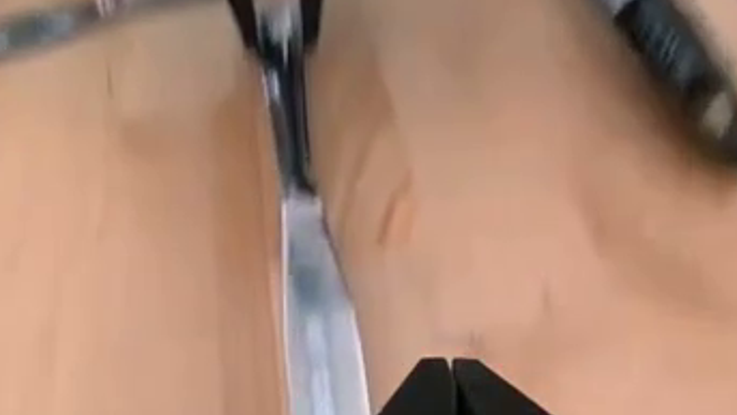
What is the Euclidean distance between the surface at 426,317 and the surface at 727,112?
A: 113 mm
B: 51 mm
C: 247 mm
D: 23 mm
A
How far does the camera sit from the surface at 426,317?
A: 187 mm
B: 104 mm
A
Which is farther out, the surface at 188,390 or the surface at 172,149?
A: the surface at 172,149
B: the surface at 188,390
A
depth of the surface at 243,41 relative to the surface at 536,155, how much more
A: 72 mm
B: 46 mm
B
camera to the surface at 727,112 distance pls
A: 394 mm
B: 211 mm
C: 1374 mm
D: 736 mm
B
How far into the scene is the surface at 288,284, counting from the camera?
A: 72 mm
B: 196 mm
C: 119 mm
D: 324 mm
B
